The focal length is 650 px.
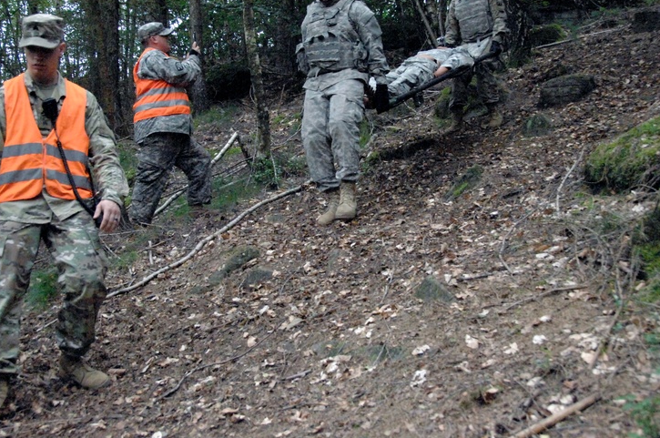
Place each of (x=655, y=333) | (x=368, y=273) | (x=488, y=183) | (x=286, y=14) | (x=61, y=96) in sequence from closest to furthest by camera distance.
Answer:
1. (x=655, y=333)
2. (x=61, y=96)
3. (x=368, y=273)
4. (x=488, y=183)
5. (x=286, y=14)

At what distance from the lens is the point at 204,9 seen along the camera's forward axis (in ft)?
50.2

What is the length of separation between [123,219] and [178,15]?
1177 cm

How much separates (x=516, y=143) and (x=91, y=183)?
4878mm

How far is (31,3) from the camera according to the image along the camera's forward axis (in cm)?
1097

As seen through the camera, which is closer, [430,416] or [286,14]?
[430,416]

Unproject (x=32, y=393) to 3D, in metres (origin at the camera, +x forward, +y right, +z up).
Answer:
(4.36, -1.98, -1.16)

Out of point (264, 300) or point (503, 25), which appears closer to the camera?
point (264, 300)

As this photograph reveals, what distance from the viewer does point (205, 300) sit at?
19.1 feet

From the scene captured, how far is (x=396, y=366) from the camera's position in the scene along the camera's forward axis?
3969 mm

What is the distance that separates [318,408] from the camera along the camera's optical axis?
3.86 meters

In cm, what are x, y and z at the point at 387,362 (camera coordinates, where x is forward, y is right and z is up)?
(404, 35, -87)

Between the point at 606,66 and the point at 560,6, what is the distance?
3.89m

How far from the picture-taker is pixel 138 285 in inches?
251

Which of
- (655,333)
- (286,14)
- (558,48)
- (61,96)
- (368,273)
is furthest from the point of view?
(286,14)

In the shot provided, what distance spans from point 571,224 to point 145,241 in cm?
470

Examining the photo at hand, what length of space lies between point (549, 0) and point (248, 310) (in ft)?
31.4

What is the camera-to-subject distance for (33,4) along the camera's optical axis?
1108 centimetres

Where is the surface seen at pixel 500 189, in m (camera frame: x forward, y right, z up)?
(6.28, 1.62, 0.28)

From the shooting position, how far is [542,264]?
14.9 feet

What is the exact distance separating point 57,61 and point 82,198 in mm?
942

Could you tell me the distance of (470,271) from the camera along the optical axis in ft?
15.7

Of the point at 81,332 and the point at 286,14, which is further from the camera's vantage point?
the point at 286,14
